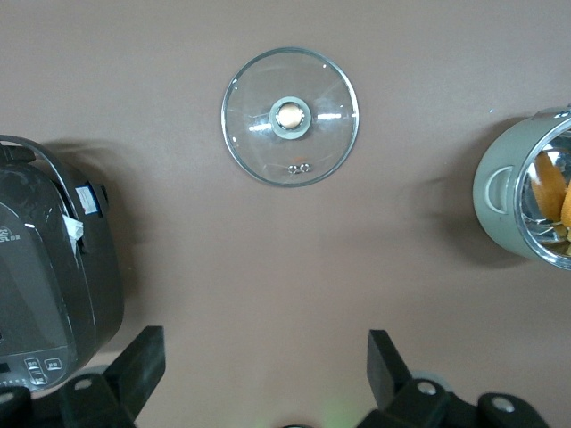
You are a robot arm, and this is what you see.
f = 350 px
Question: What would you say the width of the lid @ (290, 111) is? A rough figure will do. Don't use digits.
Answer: two hundred forty-two millimetres

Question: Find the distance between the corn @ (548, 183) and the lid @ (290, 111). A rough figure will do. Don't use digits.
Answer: four hundred thirty-eight millimetres

